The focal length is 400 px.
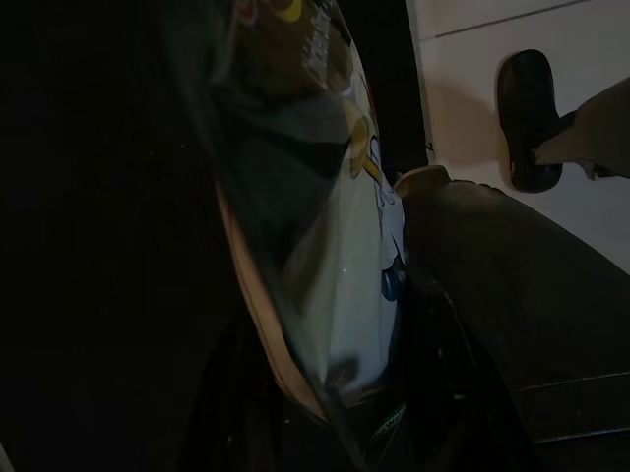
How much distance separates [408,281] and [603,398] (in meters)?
0.050

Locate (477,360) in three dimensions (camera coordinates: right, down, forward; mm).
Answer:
(30, 23, 73)

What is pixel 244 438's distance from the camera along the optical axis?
0.067m

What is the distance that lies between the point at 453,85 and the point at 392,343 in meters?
0.494

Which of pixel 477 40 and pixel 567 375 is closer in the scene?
pixel 567 375

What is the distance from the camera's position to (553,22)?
49.0cm

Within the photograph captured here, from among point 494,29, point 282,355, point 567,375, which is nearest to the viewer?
point 282,355

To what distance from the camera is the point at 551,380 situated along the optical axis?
90 millimetres

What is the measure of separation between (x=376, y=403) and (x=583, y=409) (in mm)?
46

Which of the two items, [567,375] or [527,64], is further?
[527,64]

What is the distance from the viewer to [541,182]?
0.524 meters

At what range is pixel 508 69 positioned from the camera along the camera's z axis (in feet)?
1.622

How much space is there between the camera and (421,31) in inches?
18.80

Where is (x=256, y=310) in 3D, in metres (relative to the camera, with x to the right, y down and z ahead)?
(-0.009, 0.012, 0.064)

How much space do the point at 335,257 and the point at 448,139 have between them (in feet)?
1.612

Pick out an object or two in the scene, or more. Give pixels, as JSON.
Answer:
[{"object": "packet", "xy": [316, 216]}]

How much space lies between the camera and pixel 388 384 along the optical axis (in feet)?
0.282

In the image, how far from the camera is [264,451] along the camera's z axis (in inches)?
2.90
